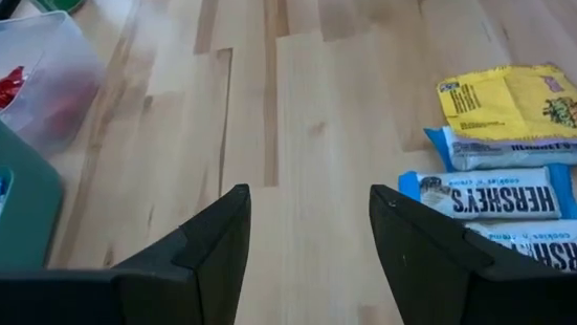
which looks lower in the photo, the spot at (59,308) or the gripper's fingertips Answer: the spot at (59,308)
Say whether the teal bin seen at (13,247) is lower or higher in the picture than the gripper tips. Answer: lower
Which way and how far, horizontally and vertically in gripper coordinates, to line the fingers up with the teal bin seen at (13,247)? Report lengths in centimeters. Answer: 18.9 centimeters to the left and 8.9 centimeters down
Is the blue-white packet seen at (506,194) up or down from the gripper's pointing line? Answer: down
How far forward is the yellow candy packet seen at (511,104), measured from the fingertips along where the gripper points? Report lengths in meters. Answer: 0.115 meters
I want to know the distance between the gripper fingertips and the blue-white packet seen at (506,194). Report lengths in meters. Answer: 0.143 meters
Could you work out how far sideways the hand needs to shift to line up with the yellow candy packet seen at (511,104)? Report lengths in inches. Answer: 5.4 inches to the right
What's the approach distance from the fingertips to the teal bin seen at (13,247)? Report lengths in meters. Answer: 0.089 meters
